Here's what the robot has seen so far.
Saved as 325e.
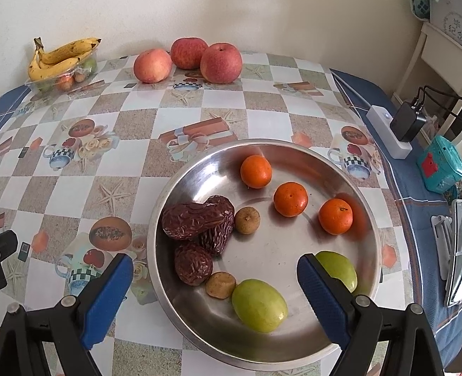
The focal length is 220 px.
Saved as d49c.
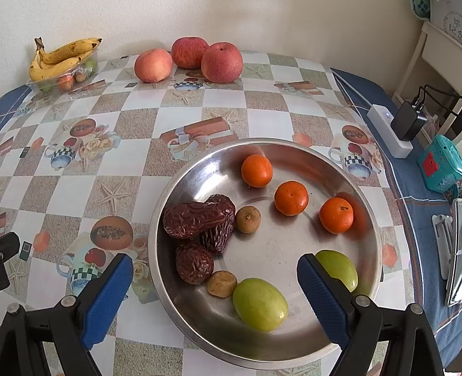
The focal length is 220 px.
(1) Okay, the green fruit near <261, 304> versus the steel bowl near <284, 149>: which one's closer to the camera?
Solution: green fruit
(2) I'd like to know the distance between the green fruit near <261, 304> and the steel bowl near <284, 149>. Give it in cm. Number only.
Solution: 16.3
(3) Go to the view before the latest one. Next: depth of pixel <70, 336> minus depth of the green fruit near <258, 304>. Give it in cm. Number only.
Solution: -10.1
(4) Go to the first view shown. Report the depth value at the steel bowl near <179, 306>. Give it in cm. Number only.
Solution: 14.5
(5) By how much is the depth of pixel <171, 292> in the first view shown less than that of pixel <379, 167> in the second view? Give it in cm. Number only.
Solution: 11.6
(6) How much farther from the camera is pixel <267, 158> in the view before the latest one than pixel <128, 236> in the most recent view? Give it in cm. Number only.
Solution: 4.6
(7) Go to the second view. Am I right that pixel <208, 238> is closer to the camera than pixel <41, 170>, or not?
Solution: yes
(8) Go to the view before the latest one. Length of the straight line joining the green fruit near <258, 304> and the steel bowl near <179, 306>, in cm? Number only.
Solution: 6.0
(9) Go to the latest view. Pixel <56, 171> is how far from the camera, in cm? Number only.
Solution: 23.2
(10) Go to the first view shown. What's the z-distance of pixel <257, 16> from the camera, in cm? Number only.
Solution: 36.3
